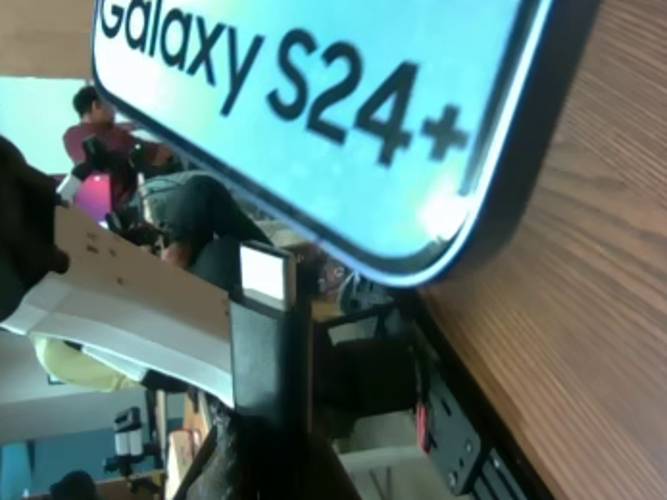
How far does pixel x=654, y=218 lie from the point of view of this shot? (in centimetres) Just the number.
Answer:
33.0
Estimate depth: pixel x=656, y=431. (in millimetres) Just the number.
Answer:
340
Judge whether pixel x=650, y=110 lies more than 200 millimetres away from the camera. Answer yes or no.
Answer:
Yes
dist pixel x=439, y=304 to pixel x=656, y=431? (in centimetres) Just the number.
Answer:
21.3
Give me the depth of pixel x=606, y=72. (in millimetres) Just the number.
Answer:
351
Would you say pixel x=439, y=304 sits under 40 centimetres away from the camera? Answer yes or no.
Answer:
No
